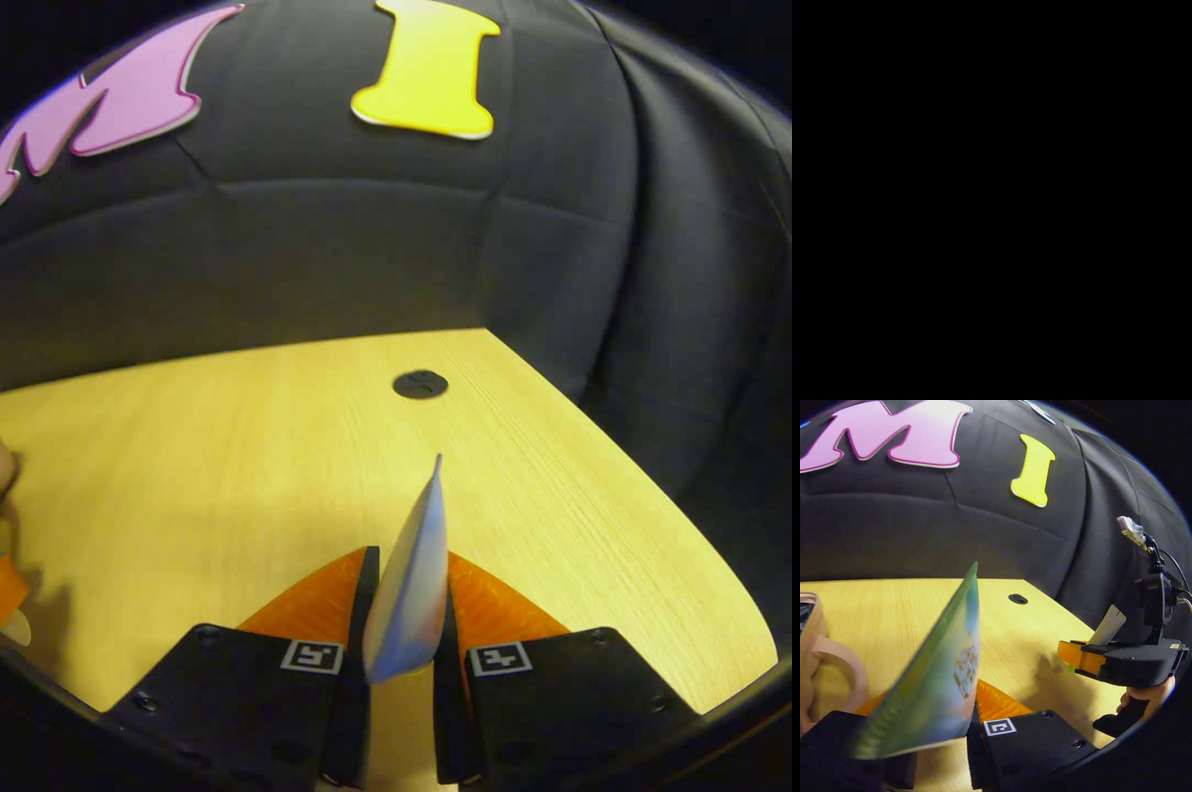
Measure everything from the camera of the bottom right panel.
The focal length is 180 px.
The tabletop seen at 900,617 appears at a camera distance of 273 mm.
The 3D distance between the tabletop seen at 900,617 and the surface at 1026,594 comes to 363 mm.
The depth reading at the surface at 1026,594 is 523 mm.
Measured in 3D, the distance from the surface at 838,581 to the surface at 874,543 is 158 mm.
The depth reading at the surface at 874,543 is 294 mm.
